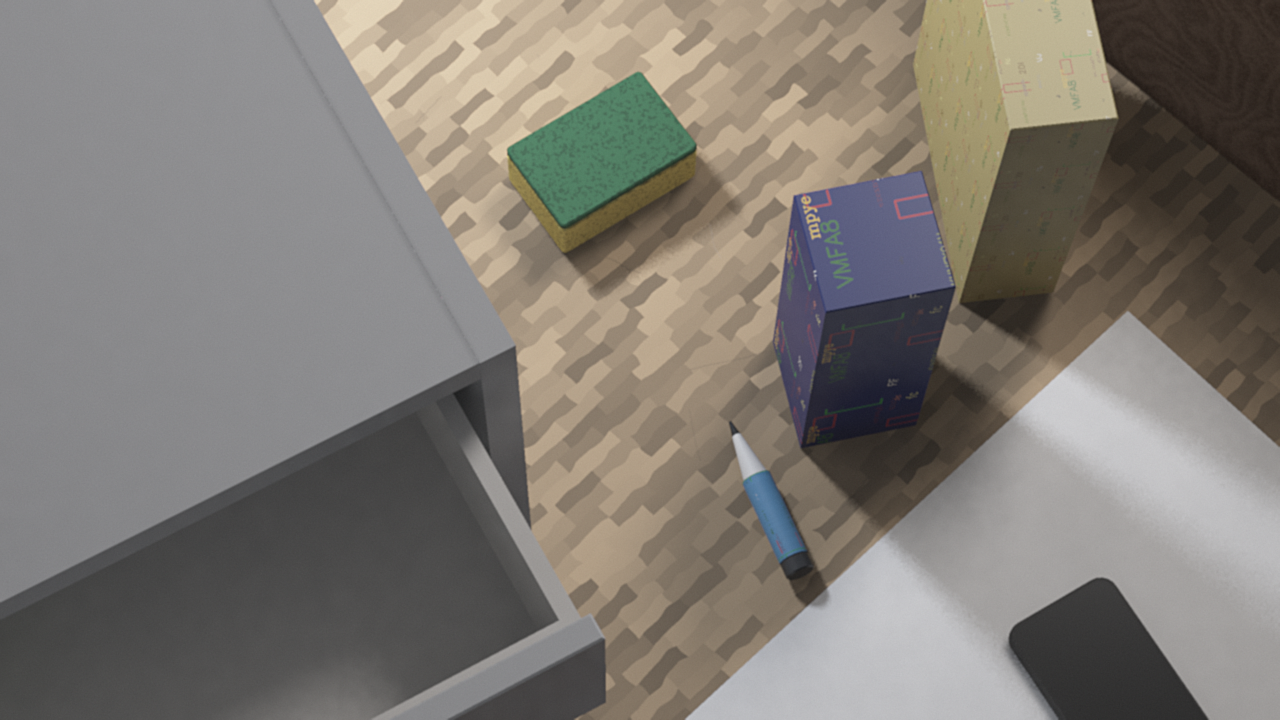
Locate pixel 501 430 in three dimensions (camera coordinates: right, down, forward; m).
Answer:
(-0.059, 0.030, 1.110)

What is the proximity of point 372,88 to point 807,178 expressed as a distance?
0.277 metres

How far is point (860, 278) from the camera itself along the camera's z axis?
1.351 meters

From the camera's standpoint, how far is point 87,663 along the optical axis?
1098 mm

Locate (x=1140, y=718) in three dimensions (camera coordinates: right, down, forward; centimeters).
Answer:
(28.0, 20.1, 144.9)

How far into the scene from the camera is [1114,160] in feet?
5.247

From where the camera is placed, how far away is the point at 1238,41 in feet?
5.284

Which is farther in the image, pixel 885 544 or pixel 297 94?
pixel 885 544

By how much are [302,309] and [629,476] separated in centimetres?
49.6

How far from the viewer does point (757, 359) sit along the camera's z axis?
1.544 metres

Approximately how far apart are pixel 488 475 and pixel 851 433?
0.498 m

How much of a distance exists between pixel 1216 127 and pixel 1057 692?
0.442 metres

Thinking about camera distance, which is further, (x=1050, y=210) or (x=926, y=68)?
(x=926, y=68)

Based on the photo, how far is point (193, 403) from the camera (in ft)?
3.369

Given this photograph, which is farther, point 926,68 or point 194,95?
point 926,68

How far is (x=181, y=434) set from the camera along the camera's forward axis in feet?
3.352

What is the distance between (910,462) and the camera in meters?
1.519
